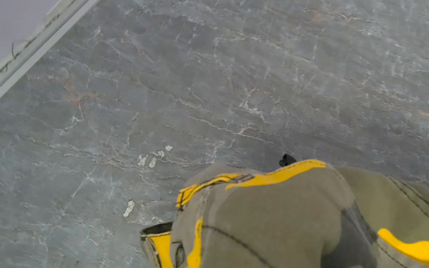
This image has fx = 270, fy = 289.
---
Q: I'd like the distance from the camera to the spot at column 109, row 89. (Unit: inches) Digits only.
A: 13.4
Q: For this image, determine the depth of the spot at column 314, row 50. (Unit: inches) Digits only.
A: 13.7
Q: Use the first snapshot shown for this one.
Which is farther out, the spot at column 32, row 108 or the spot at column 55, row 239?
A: spot at column 32, row 108
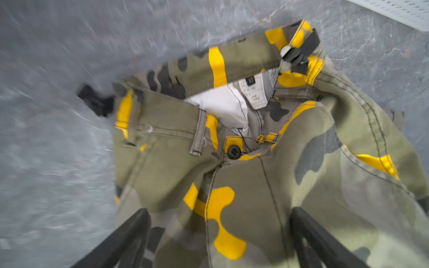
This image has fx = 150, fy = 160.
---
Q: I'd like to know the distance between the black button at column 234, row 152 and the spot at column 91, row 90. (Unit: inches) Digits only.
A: 7.2
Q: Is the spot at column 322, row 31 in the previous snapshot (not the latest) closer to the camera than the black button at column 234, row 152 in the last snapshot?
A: Nope
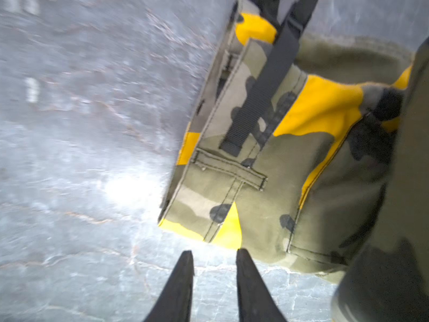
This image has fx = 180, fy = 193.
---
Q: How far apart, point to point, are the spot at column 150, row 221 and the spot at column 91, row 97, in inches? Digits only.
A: 4.1
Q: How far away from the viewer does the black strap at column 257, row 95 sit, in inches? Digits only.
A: 5.0
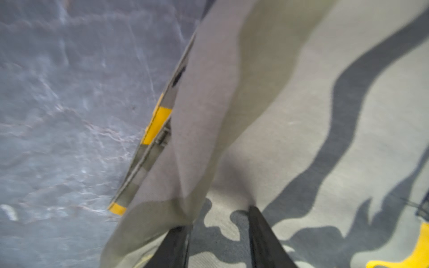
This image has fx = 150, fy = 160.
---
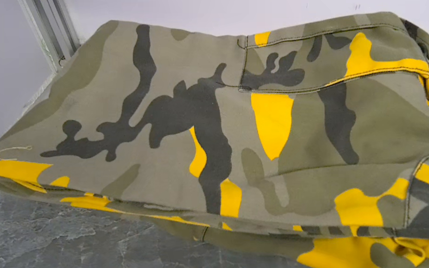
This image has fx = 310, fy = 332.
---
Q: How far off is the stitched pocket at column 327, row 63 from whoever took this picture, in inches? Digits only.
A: 11.0
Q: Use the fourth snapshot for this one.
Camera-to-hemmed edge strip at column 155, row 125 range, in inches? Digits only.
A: 3.8
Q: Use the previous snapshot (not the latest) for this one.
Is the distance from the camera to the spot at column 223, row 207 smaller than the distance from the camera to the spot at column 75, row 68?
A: Nope
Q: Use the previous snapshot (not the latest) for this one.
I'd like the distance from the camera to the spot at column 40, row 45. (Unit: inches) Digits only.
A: 3.0
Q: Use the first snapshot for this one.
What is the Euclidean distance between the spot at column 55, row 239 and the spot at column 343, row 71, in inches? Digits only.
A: 14.2
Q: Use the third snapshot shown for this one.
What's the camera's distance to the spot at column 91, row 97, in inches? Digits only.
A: 5.0
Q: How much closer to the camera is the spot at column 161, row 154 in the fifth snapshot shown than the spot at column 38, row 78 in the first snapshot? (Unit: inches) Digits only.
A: 4.2
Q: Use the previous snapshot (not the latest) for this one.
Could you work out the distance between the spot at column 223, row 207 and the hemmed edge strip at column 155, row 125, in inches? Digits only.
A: 2.7
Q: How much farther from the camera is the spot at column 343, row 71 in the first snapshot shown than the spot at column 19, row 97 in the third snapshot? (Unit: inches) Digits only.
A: 8.6
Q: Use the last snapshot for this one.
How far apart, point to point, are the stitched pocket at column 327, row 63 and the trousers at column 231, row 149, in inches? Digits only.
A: 4.7
